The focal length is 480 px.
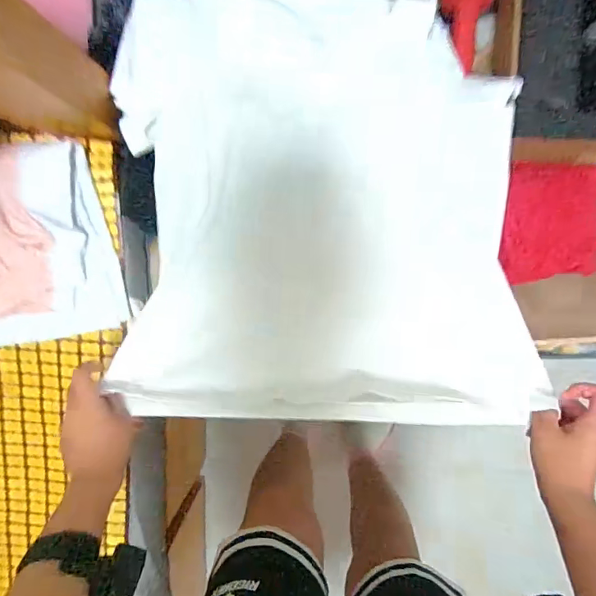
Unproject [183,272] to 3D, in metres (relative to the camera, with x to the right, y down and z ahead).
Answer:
(-0.134, -0.030, 0.557)

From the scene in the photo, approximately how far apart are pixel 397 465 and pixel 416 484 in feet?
0.176

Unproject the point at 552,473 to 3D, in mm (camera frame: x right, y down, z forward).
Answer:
(236, 163, 440)

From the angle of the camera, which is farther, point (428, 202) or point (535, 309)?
point (535, 309)

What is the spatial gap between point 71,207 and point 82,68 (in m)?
0.166

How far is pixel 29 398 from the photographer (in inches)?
27.93

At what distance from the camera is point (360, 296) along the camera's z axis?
586 mm

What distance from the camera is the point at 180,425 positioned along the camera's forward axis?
0.838m

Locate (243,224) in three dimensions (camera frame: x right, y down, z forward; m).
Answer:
(-0.064, -0.086, 0.562)

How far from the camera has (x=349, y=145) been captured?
60.2cm

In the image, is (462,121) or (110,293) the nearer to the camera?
(462,121)

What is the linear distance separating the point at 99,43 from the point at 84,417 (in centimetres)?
46.4

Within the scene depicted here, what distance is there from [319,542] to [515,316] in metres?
0.402

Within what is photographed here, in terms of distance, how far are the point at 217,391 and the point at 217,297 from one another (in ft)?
0.359

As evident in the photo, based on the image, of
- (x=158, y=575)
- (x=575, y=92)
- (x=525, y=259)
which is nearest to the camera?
(x=575, y=92)

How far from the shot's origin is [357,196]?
1.977 ft

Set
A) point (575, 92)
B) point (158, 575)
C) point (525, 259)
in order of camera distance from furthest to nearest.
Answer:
point (158, 575) → point (525, 259) → point (575, 92)

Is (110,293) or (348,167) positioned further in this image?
(110,293)

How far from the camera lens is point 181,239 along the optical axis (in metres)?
0.556

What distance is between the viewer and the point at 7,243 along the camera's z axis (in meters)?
0.641

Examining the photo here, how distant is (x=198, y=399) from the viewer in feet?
1.759

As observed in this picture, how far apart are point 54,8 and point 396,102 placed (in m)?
0.578

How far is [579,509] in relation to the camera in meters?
0.415
